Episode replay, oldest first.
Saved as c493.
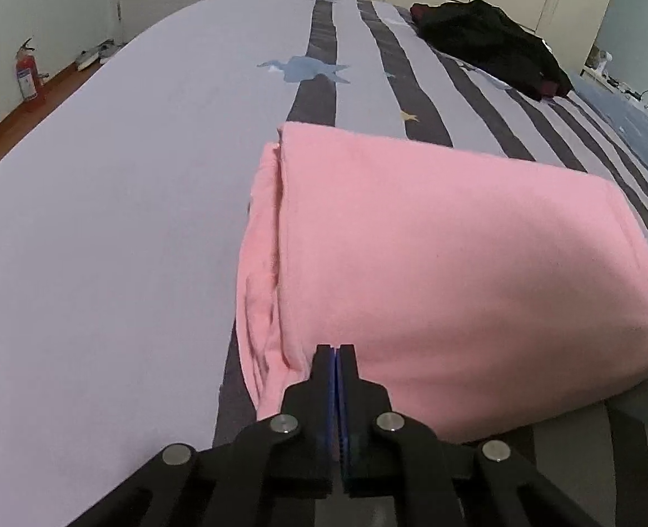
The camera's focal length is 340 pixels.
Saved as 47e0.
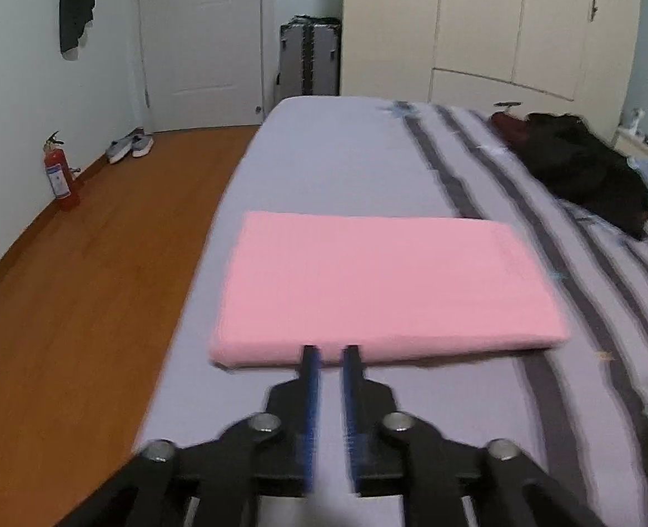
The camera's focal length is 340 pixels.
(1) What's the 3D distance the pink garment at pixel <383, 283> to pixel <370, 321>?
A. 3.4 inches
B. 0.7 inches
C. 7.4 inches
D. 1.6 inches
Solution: D
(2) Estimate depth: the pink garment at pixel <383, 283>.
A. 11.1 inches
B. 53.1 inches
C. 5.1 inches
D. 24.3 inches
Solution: A
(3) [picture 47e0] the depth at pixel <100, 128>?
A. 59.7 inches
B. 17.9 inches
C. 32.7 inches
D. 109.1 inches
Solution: A
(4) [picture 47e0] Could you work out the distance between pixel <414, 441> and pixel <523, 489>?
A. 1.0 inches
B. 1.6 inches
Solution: A
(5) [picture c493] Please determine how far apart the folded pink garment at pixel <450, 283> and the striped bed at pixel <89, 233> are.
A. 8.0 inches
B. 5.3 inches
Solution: A
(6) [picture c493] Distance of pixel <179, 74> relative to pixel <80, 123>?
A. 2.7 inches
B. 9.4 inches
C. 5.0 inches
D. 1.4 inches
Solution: C
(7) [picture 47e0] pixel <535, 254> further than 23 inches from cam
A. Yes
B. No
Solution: B
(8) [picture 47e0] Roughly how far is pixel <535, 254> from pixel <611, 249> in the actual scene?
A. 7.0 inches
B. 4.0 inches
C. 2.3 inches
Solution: A
